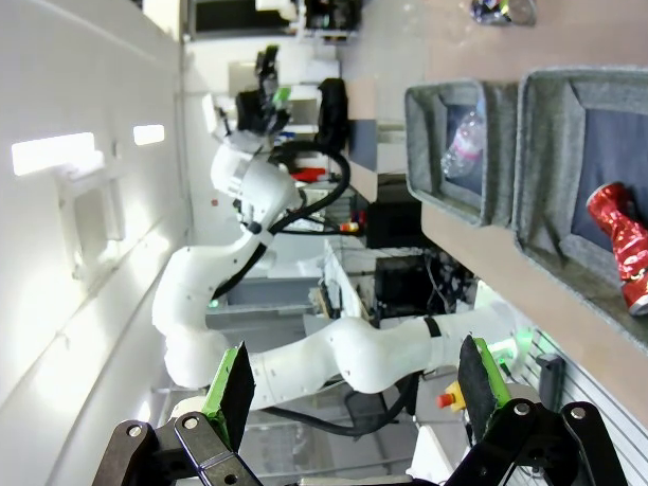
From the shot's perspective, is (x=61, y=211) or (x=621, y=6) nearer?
(x=621, y=6)

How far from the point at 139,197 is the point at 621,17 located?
398.8cm

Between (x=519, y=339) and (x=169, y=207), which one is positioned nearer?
(x=519, y=339)

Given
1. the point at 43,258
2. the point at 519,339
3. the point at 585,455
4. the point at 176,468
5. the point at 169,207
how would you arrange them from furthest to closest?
1. the point at 169,207
2. the point at 43,258
3. the point at 519,339
4. the point at 176,468
5. the point at 585,455

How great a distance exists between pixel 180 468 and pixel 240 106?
67.9 centimetres

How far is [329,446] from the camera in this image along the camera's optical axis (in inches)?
123.99

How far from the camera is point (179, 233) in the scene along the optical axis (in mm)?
4982

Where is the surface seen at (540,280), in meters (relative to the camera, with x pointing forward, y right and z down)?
(0.484, 0.305, 0.052)

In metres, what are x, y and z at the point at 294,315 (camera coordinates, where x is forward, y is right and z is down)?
(5.181, -0.398, 0.978)

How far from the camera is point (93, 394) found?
2.23 meters

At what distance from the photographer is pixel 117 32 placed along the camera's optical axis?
2.84 m

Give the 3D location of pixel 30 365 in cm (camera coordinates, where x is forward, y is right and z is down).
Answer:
(157.6, -159.1, 65.6)

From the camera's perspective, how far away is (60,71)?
2.00m

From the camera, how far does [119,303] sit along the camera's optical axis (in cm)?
289.7

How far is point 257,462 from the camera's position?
9.726 ft

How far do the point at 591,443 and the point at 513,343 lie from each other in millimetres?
762

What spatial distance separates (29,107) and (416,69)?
258.0 cm

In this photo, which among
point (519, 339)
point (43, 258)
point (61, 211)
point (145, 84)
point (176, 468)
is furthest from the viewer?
point (145, 84)

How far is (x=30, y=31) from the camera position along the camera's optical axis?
5.078 ft

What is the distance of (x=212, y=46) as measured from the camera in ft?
16.38

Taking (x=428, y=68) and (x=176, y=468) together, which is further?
(x=428, y=68)

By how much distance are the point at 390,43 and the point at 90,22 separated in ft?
8.24

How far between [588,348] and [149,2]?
5883 millimetres
